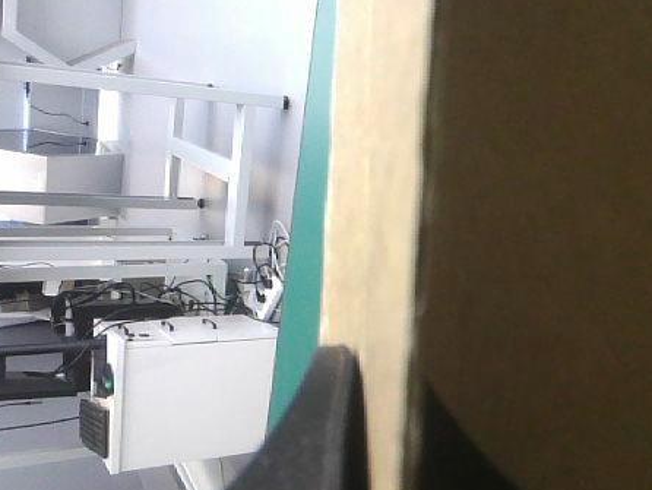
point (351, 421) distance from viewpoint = 9.5 centimetres
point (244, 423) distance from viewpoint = 250.2 centimetres
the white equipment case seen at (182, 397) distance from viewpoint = 238.6 centimetres
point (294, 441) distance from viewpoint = 8.8 centimetres
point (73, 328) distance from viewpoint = 255.6 centimetres
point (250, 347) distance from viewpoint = 244.9 centimetres
